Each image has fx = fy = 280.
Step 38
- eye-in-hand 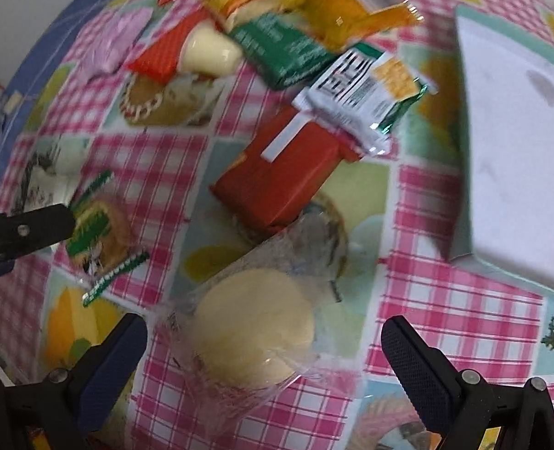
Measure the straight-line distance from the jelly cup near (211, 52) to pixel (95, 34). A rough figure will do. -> 28 cm
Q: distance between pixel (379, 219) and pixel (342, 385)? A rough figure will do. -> 9 cm
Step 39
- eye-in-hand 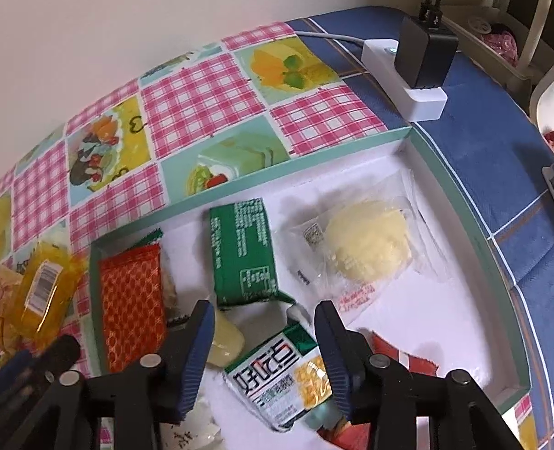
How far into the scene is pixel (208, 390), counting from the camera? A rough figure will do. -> 17 cm
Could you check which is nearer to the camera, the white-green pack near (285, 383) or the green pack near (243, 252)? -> The white-green pack
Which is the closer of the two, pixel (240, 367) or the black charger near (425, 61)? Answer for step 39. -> Pixel (240, 367)
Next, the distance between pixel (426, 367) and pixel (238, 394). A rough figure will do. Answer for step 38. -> 11 cm
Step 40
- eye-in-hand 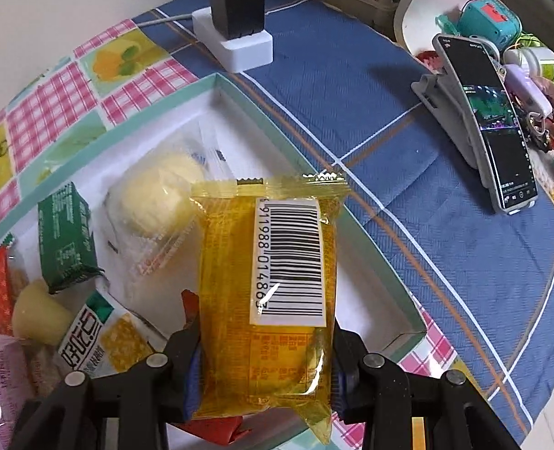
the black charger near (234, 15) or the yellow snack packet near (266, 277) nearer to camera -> The yellow snack packet
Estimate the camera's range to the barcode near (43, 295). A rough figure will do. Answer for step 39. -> 18 cm
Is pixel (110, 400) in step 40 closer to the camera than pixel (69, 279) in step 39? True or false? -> True
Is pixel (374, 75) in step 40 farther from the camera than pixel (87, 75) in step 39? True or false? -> False
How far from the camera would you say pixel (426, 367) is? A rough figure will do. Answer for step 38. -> 7 cm
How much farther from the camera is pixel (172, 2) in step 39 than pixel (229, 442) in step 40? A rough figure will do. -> 15 cm
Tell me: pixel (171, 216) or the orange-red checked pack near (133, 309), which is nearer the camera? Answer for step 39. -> The orange-red checked pack near (133, 309)
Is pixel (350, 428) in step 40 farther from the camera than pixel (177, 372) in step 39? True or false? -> True
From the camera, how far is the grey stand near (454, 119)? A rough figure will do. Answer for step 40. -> 22 cm
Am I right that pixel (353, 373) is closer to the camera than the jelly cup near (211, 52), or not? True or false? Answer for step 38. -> True
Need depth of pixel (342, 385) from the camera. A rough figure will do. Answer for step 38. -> 13 cm
